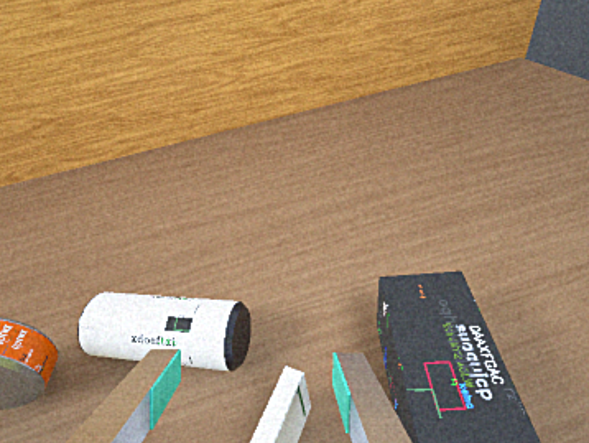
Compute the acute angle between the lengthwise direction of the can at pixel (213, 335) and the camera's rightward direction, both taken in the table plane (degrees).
9
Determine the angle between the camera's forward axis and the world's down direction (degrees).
49
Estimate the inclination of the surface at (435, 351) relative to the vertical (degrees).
90
